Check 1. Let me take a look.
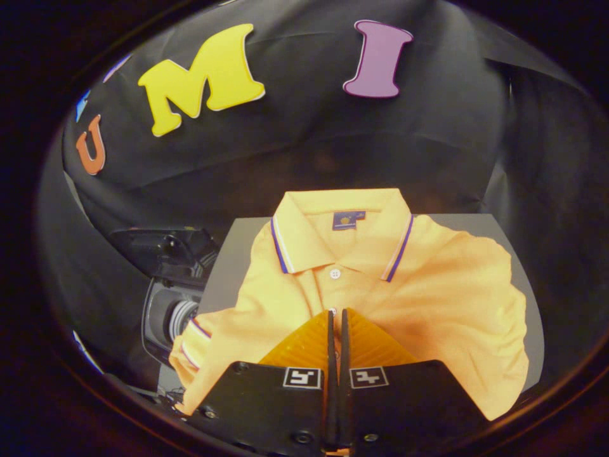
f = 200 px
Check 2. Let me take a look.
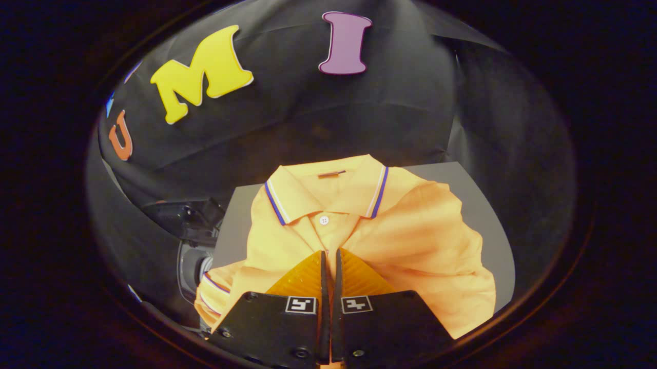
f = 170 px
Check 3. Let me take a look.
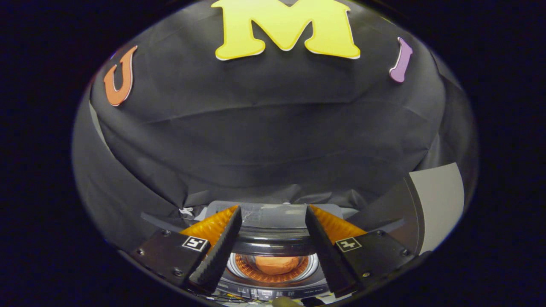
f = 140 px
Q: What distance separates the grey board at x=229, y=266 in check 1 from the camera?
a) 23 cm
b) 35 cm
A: a)
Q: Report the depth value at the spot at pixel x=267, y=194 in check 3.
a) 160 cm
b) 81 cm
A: b)
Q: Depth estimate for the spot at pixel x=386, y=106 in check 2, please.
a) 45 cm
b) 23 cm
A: a)
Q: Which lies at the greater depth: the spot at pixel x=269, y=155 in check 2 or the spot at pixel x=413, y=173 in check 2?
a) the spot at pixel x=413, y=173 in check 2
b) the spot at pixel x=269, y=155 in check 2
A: b)
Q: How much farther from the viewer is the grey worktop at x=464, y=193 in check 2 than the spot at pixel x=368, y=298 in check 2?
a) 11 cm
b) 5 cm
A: a)
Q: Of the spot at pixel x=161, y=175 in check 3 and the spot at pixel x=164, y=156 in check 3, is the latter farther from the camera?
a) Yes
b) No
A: b)
